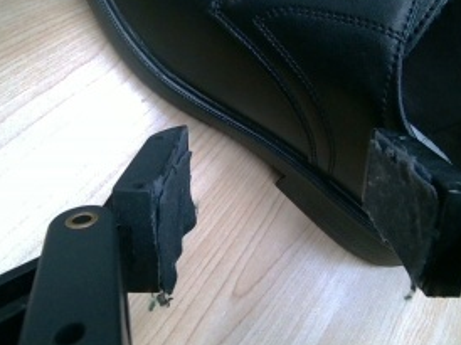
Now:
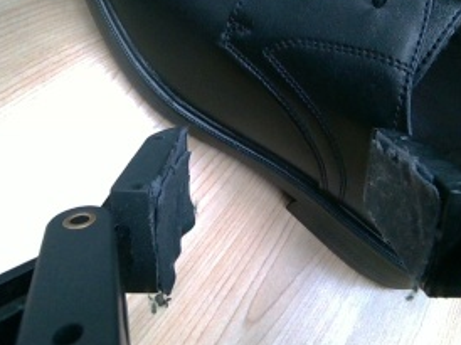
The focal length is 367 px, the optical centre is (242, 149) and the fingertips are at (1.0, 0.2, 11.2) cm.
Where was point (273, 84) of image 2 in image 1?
[263, 54]
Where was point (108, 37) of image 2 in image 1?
[96, 7]
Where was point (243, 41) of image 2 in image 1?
[233, 9]
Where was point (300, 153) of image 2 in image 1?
[290, 126]
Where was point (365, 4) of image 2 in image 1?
out of view
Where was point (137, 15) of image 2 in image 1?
out of view
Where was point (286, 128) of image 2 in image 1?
[276, 100]
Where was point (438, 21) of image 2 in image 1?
out of view
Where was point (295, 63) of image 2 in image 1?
[286, 31]
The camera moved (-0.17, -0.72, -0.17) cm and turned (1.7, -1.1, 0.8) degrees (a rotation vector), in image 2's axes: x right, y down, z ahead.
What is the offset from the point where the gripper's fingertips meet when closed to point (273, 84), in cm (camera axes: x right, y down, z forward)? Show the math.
Match in image 1: (263, 54)
Lens distortion: small
With the camera's turn undone = (263, 54) rotated by (-1.7, 1.1, -0.8) degrees = (269, 65)
Parallax in y = 65 - 84 = -19 px
Pixels from centre = 65 - 149 = -84 px
Depth = (focal length × move down - pixels from centre × move ahead) / parallax = (367 × (-0.72) - (-84) × (-0.17)) / (-19) = (-264.24 - 14.28) / (-19) = -278.52 / (-19) = 14.7 cm
Right of the camera = (x - centre x) × depth / focal length = (273 - 242) × 14.7 / 367 = 1.2 cm
Down from the camera = (y - centre y) × depth / focal length = (84 - 149) × 14.7 / 367 = -2.6 cm
Offset = (right, down, depth) - fingertips = (1.2, -2.6, 14.7) - (1.0, 0.2, 11.2) = (0.2, -2.8, 3.5) cm
Is that point where the fingertips would close? no
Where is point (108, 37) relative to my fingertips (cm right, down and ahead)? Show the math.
Match in image 1: (96, 7)
Lens distortion: small
With the camera's turn undone = (96, 7) rotated by (-1.7, 1.1, -0.8) degrees = (104, 22)
Parallax in y = 22 - 37 = -15 px
Pixels from centre = 22 - 149 = -127 px
Depth = (focal length × move down - pixels from centre × move ahead) / parallax = (367 × (-0.72) - (-127) × (-0.17)) / (-15) = (-264.24 - 21.59) / (-15) = -285.83 / (-15) = 19.1 cm
Right of the camera = (x - centre x) × depth / focal length = (108 - 242) × 19.1 / 367 = -7.0 cm
Down from the camera = (y - centre y) × depth / focal length = (37 - 149) × 19.1 / 367 = -5.8 cm
Offset = (right, down, depth) - fingertips = (-7.0, -5.8, 19.1) - (1.0, 0.2, 11.2) = (-8.0, -6.0, 7.9) cm
Is that point where the fingertips would close? no
